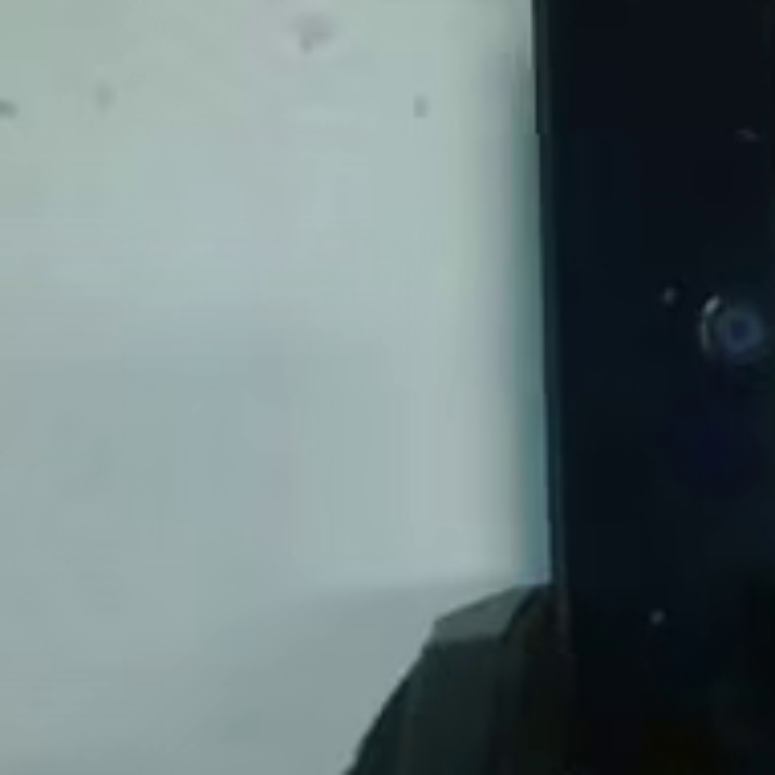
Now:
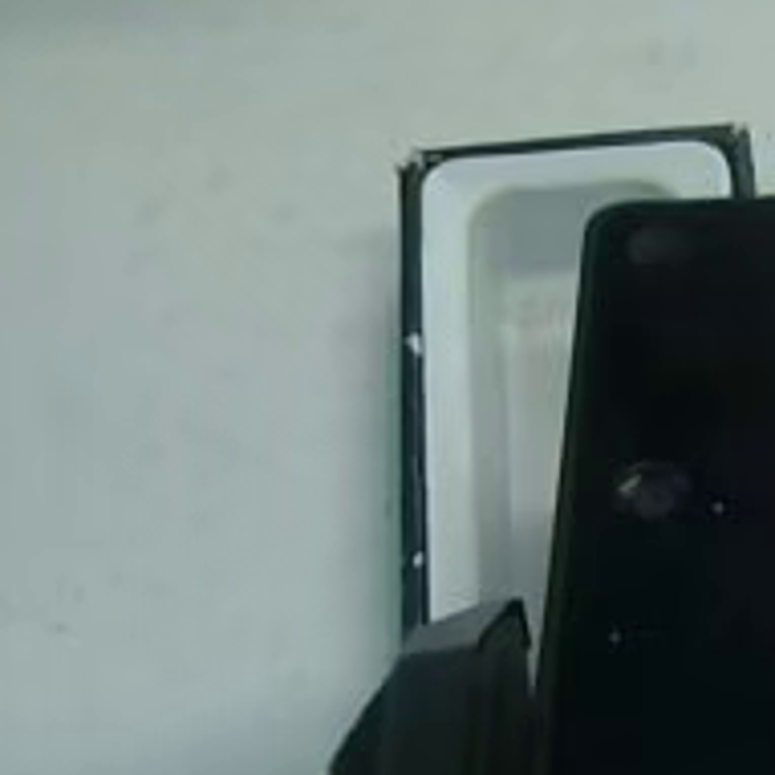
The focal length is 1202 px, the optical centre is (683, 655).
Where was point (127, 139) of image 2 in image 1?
out of view
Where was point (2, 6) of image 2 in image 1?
out of view
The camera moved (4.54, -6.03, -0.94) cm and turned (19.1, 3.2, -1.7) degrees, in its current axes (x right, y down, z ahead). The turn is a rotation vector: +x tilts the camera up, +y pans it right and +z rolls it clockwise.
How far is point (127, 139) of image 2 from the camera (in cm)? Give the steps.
In image 1: out of view, so can't triangulate
Depth by eye ≈ 20.5 cm
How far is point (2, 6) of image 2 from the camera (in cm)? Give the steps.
In image 1: out of view, so can't triangulate
Depth by eye ≈ 21.6 cm
